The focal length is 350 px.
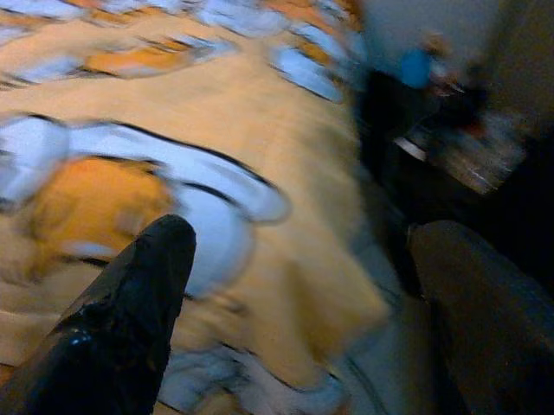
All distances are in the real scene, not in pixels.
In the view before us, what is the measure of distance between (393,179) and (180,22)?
59.0 cm

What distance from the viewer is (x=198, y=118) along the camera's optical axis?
0.347 meters

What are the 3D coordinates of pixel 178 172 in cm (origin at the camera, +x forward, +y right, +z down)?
(29.4, -8.0, -2.8)

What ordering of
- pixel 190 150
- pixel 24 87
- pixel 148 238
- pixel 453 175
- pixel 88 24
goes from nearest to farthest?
pixel 148 238 → pixel 190 150 → pixel 24 87 → pixel 88 24 → pixel 453 175

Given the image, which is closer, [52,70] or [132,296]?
[132,296]

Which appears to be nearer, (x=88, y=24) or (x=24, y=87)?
(x=24, y=87)

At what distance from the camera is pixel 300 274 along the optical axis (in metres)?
0.287

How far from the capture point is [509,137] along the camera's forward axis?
83.9cm

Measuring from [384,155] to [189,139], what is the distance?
2.284 ft

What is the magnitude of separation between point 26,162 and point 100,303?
1.030 ft

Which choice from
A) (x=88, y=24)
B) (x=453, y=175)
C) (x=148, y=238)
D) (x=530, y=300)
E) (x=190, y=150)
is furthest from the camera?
(x=453, y=175)

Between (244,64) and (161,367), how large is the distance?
0.419 m

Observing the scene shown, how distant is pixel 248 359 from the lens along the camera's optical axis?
0.295m

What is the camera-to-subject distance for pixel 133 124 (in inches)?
13.17

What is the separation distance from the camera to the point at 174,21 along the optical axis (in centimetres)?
56.3

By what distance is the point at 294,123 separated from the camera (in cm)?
36.4

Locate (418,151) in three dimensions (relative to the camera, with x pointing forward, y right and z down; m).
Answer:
(0.899, 0.373, -0.141)

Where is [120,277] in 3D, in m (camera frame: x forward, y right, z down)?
(0.068, -0.030, 0.014)

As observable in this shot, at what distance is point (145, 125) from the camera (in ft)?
1.095

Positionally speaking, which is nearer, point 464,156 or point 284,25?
point 284,25

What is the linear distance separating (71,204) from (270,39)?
0.365 m

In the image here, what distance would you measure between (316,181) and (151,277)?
26.9 centimetres

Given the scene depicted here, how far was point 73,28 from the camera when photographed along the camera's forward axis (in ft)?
1.791
